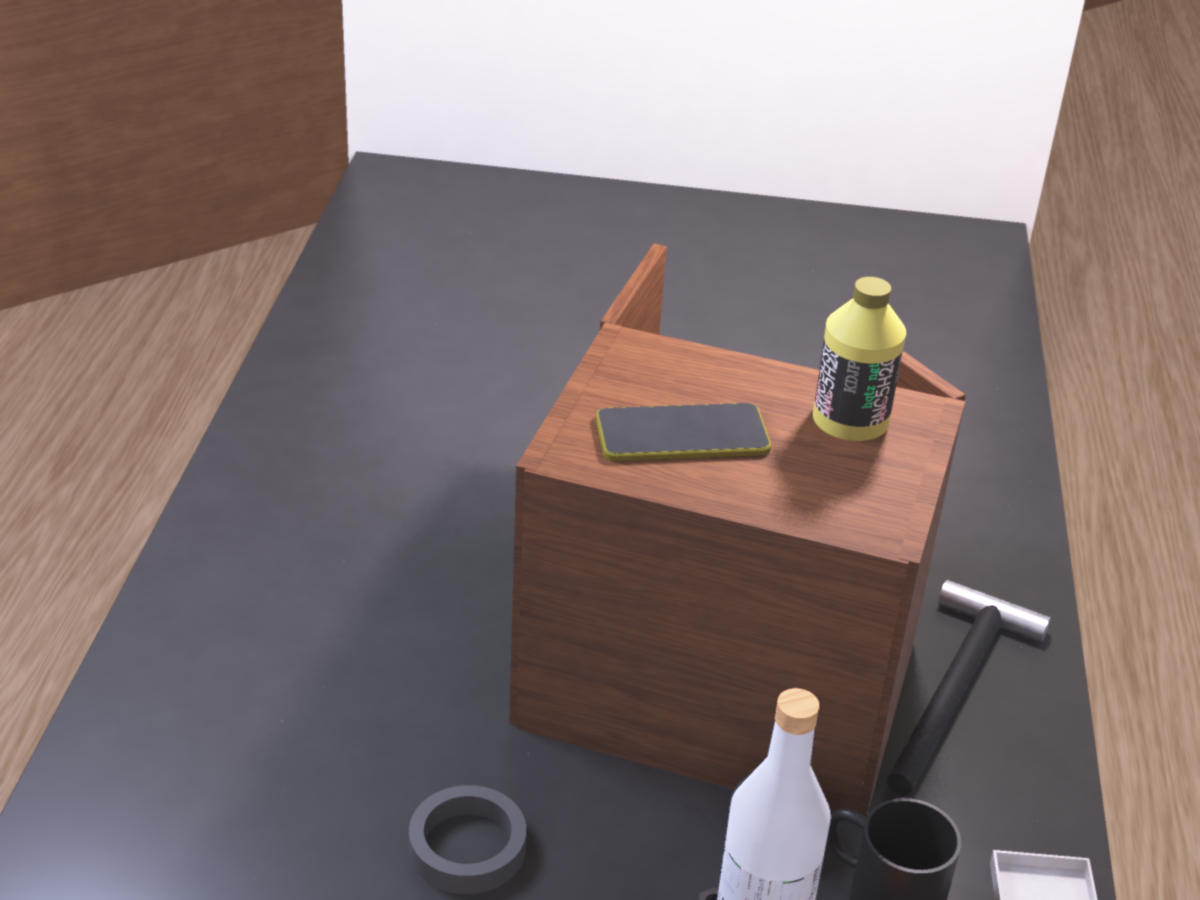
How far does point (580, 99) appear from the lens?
8.080ft

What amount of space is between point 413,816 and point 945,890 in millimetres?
456

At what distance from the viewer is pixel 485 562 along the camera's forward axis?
6.014 ft

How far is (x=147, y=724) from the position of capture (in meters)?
1.624

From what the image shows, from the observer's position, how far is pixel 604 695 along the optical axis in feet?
5.187

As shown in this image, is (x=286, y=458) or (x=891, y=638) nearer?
(x=891, y=638)

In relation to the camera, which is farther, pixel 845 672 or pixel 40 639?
pixel 40 639

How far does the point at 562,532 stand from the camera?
1.486 meters

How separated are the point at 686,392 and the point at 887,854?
1.445 ft

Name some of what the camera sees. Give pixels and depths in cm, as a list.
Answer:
- phone [682,432]: 150.2 cm
- hammer [960,672]: 169.9 cm

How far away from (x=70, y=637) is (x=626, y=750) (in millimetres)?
1536

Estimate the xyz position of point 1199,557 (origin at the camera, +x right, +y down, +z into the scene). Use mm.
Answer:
(1089, 195, 3178)

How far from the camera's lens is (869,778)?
154.0cm

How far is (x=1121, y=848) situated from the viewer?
2615mm

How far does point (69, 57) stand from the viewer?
3430 millimetres

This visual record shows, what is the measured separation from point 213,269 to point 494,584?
219.3cm

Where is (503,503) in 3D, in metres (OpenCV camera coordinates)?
(-0.106, 0.059, 1.914)

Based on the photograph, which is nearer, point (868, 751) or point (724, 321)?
point (868, 751)
